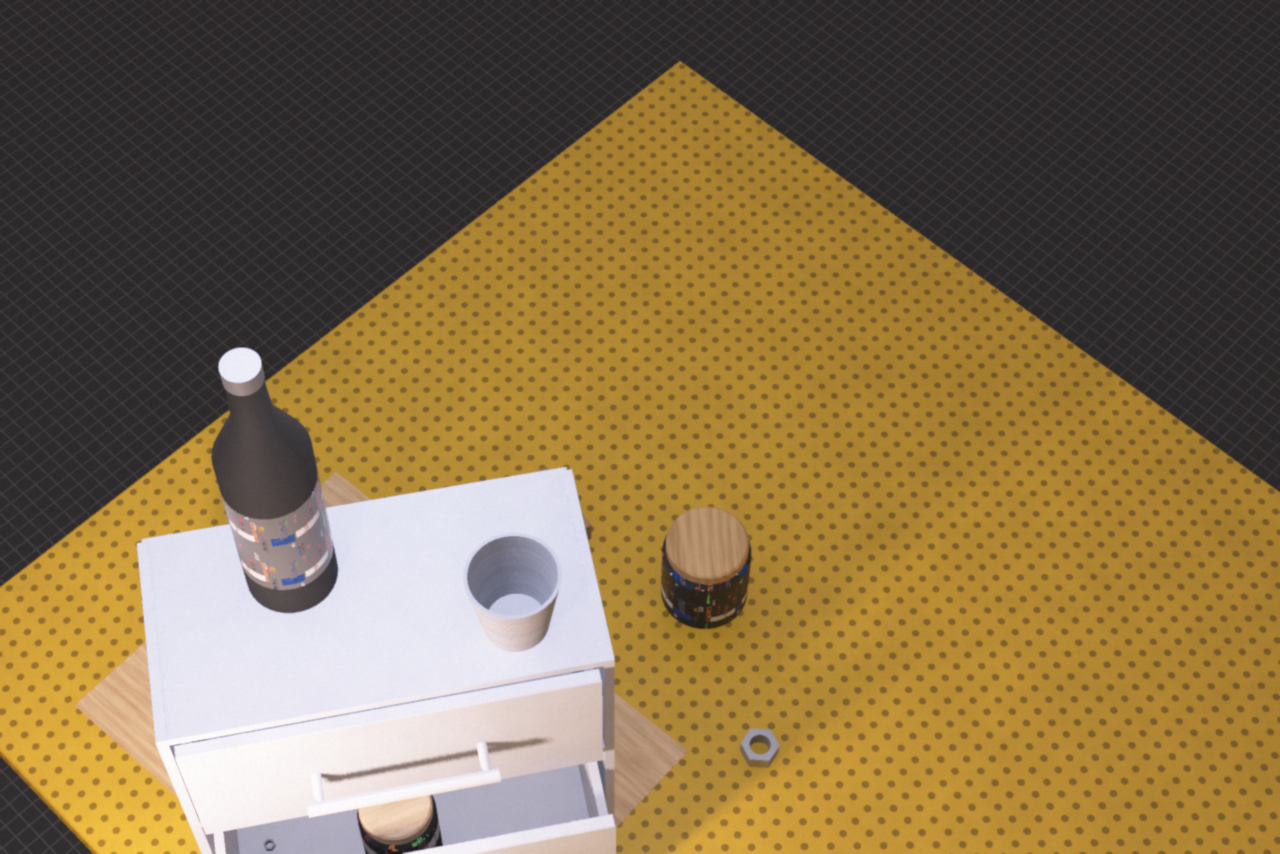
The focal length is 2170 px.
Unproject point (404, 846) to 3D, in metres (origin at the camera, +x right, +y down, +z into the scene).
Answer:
(-0.207, 0.369, 1.908)

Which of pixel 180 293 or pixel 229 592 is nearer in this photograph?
pixel 229 592

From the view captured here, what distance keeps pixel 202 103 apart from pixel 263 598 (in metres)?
2.019

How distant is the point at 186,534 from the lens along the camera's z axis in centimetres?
181.4

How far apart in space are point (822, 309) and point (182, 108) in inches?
63.79

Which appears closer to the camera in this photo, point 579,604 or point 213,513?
point 579,604

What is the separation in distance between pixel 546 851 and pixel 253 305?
169.4 centimetres

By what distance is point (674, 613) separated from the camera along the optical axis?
2.144 meters

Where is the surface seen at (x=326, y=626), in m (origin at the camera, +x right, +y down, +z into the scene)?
(-0.255, 0.162, 1.768)

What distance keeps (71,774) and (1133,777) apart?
101.0cm

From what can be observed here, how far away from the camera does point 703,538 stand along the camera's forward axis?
2.089 metres

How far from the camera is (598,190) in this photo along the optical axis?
2.457m

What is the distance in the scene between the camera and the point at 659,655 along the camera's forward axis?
2.136 metres

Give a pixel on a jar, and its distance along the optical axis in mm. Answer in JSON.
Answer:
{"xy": [705, 568], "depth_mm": 2071}

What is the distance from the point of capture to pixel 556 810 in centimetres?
203.3

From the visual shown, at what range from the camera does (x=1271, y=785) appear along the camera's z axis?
206.7cm

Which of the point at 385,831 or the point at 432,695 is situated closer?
the point at 432,695

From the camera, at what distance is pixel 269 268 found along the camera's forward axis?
3.430 meters
